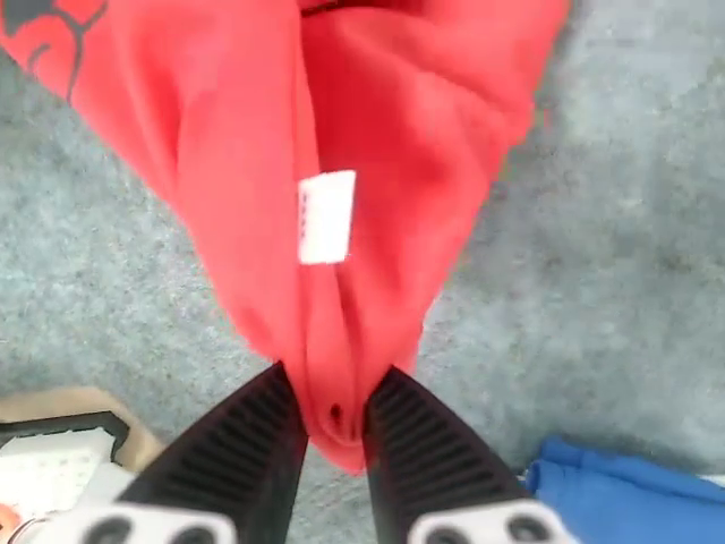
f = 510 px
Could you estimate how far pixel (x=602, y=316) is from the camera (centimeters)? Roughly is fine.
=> 22 centimeters from the camera.
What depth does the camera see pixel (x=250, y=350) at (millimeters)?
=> 230 millimeters or so.
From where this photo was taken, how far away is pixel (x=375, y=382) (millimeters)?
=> 123 millimeters.
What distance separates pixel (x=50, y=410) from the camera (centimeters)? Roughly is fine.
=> Roughly 25 centimeters from the viewpoint.
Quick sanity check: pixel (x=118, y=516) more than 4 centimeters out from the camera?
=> yes
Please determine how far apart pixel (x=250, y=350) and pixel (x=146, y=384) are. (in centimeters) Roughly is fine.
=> Around 5 centimeters, point to point.
